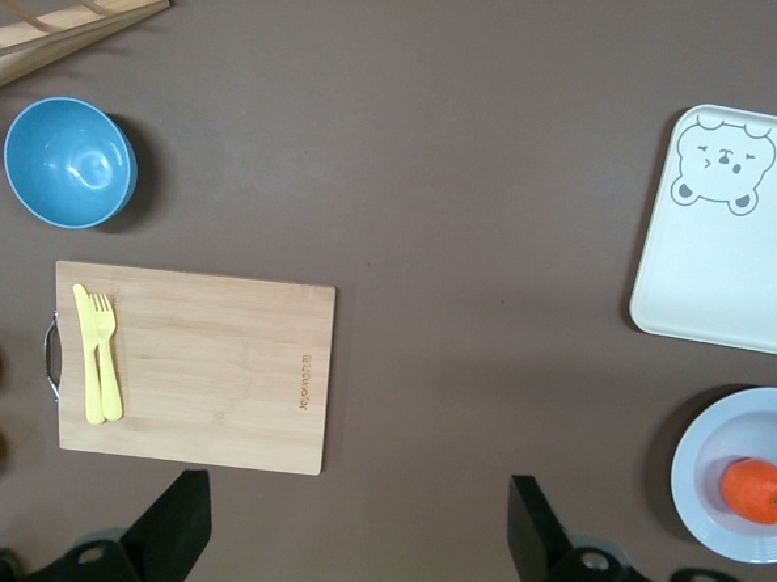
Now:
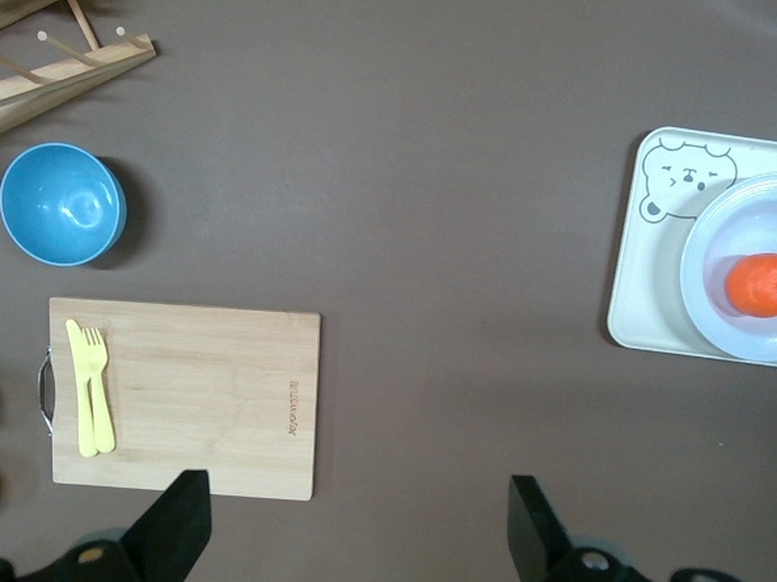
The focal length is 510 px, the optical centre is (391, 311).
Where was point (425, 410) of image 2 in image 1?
[438, 389]
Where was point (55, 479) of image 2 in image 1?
[62, 445]
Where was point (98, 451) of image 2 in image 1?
[106, 419]
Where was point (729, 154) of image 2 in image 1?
[769, 135]
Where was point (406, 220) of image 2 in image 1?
[428, 193]
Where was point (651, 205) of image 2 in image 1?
[683, 186]
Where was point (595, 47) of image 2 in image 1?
[636, 15]
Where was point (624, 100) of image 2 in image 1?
[663, 74]
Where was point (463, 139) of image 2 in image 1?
[491, 109]
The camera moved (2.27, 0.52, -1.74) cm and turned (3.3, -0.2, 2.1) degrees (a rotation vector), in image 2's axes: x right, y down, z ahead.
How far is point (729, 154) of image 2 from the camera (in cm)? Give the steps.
In image 1: (769, 135)
Lens distortion: small
Without the rotation = (769, 135) rotated by (-3.3, 0.2, -2.1) degrees = (759, 153)
Shift in x = 759 - 729 = 30 px
Pixels from centre = 759 - 391 = 368 px
Depth = (focal length * move right - pixels from centre * move ahead) / shift = (510 * 2.27 - 368 * (-1.74)) / 30 = (1157.7 - (-640.32)) / 30 = 1798.02 / 30 = 59.9 cm
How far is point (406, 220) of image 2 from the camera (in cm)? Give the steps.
In image 1: (428, 193)
Lens distortion: small
Without the rotation = (428, 193) rotated by (-3.3, 0.2, -2.1) degrees = (426, 222)
Shift in x = 426 - 406 = 20 px
Pixels from centre = 426 - 391 = 35 px
Depth = (focal length * move right - pixels from centre * move ahead) / shift = (510 * 2.27 - 35 * (-1.74)) / 20 = (1157.7 - (-60.9)) / 20 = 1218.6 / 20 = 60.9 cm
